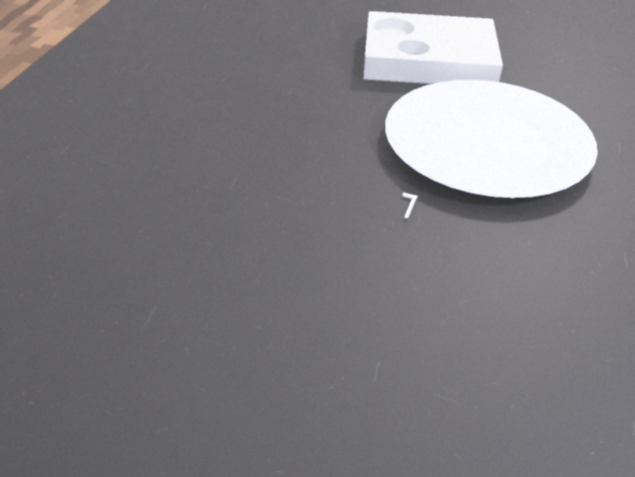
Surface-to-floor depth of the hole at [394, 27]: 10 mm
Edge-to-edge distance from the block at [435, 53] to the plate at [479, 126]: 14 mm
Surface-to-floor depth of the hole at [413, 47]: 16 mm
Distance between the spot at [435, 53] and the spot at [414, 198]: 232 mm
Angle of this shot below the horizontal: 42°
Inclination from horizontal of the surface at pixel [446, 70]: 90°
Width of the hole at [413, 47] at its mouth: 37 mm
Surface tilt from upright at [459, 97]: 75°
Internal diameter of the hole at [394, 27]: 49 mm
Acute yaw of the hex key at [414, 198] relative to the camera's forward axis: 19°
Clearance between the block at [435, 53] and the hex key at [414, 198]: 205 mm
